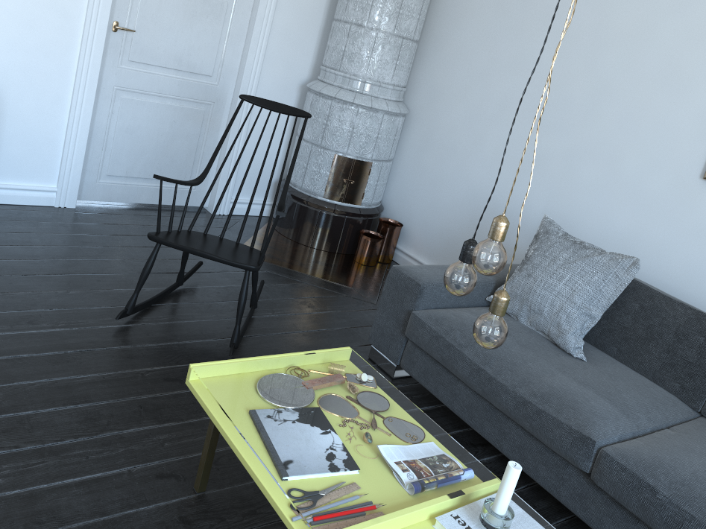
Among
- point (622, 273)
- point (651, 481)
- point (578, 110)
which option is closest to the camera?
point (651, 481)

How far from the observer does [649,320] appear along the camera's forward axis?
2874 millimetres

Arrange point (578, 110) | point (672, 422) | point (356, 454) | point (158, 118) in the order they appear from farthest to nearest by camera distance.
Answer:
1. point (356, 454)
2. point (158, 118)
3. point (578, 110)
4. point (672, 422)

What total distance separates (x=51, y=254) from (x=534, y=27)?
2.96 m

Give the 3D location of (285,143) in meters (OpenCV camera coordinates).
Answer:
(-0.50, -0.88, 4.72)

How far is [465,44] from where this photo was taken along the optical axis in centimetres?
416

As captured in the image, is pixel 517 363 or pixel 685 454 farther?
pixel 517 363

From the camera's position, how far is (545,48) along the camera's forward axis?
3.70 m

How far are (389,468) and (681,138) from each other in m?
9.27

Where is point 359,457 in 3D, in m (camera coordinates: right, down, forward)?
(0.11, 3.17, 11.37)

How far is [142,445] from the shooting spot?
220cm

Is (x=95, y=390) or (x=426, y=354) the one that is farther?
(x=426, y=354)

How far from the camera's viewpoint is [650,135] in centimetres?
325

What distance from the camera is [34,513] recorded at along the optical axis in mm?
1839

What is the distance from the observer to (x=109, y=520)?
6.19ft

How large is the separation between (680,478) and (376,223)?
9.28 feet

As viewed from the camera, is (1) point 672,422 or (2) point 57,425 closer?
(2) point 57,425

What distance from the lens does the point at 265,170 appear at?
4.72 meters

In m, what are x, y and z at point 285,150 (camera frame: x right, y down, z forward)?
(-0.50, -0.83, 4.75)

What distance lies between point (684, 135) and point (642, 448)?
1.62 meters

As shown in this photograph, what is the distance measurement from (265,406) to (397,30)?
319 inches

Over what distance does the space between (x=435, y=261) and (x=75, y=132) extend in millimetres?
2394

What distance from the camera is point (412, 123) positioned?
4.55 m
